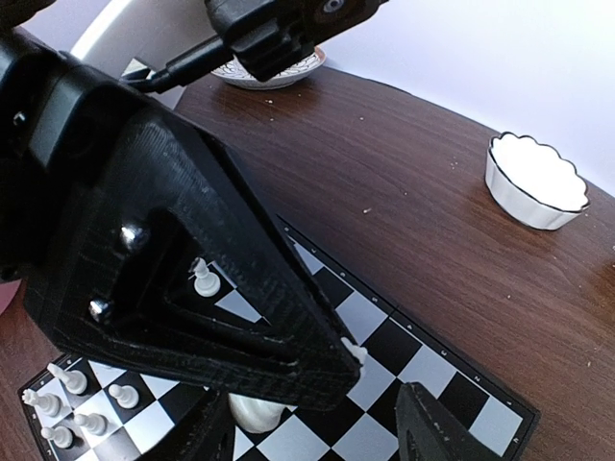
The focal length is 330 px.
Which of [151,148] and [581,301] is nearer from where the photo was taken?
[151,148]

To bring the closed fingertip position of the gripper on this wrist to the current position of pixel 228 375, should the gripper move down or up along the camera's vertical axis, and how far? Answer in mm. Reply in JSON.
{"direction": "up", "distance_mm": 19}

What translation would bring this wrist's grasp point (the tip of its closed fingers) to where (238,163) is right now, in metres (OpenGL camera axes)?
(-0.024, 0.074, -0.003)

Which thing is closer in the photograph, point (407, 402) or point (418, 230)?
point (407, 402)

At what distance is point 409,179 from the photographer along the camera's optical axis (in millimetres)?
350

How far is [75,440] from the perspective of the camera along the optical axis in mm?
147

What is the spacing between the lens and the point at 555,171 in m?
0.333

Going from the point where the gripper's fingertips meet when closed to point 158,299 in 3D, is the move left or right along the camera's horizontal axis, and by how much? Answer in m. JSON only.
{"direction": "left", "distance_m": 0.046}

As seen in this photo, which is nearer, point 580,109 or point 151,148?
point 151,148

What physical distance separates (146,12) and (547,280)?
356 millimetres

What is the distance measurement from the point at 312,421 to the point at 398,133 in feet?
1.183

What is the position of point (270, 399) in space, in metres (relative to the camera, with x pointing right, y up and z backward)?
(-0.010, -0.042, -0.073)

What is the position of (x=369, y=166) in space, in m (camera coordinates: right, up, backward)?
(0.065, 0.070, -0.362)

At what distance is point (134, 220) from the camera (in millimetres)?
60

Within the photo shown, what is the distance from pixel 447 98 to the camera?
1.596 ft

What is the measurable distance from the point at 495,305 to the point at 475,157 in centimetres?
22.1

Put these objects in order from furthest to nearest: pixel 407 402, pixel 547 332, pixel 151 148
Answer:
pixel 547 332, pixel 407 402, pixel 151 148

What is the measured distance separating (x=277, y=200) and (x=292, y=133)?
0.407ft

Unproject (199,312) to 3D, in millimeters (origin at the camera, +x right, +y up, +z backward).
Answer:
(-34, -26, -93)

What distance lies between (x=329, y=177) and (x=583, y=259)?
0.310m

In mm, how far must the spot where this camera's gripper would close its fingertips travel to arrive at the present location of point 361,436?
108

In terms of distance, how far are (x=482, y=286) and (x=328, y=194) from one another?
0.573 feet

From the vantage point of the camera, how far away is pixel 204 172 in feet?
0.205

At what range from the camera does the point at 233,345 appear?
0.079 metres

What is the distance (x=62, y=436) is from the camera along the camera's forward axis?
14.2 cm

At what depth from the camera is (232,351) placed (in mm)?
76

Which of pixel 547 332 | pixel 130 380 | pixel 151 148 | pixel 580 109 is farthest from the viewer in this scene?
pixel 580 109
